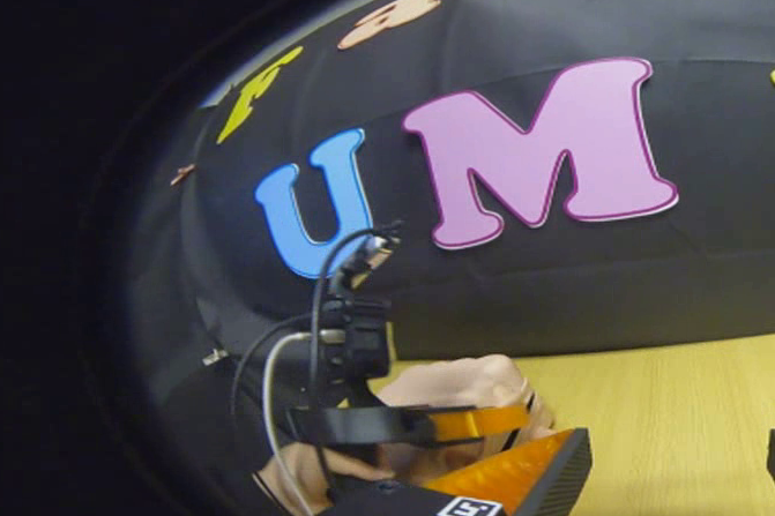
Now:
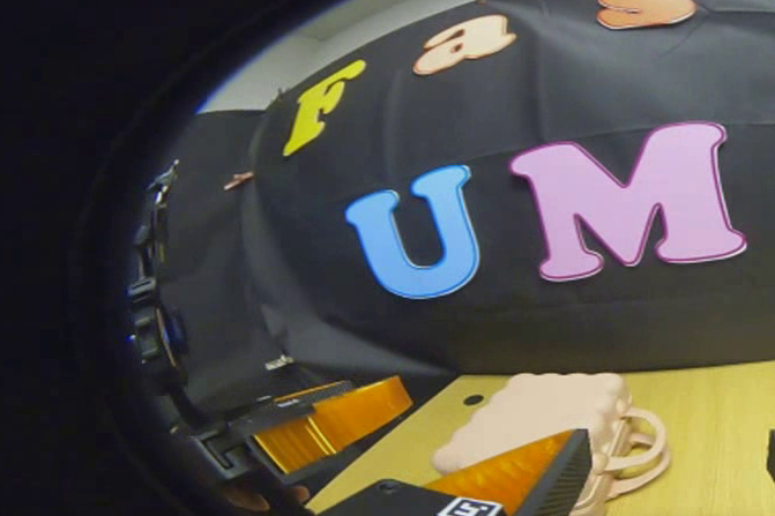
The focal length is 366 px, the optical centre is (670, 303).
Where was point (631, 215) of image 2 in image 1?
[533, 166]
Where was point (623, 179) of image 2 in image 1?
[524, 125]
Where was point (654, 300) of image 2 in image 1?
[570, 270]
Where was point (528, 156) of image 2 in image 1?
[422, 110]
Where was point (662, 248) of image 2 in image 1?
[572, 204]
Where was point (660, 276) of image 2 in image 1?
[574, 239]
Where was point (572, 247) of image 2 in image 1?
[467, 208]
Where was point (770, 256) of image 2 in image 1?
[713, 214]
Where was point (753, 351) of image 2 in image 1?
[694, 330]
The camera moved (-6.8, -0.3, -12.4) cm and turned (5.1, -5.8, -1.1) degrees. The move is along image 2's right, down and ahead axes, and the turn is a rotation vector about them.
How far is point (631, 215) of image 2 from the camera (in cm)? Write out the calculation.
Same point in image 1: (533, 166)
Lens distortion: too large to triangulate
Depth ≈ 60.1 cm
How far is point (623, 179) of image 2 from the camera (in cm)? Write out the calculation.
Same point in image 1: (524, 125)
Lens distortion: too large to triangulate
Depth ≈ 57.9 cm
